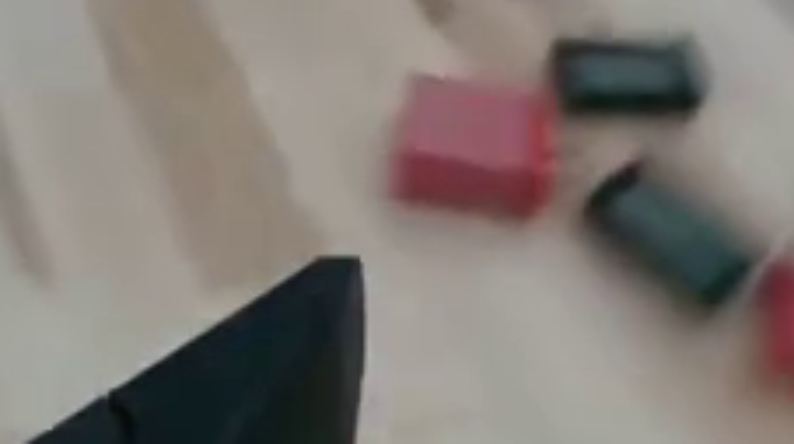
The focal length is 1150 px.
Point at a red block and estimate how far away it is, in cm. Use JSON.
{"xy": [473, 138], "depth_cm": 41.7}
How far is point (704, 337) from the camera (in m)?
0.41
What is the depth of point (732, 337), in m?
0.41
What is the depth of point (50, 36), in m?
0.44
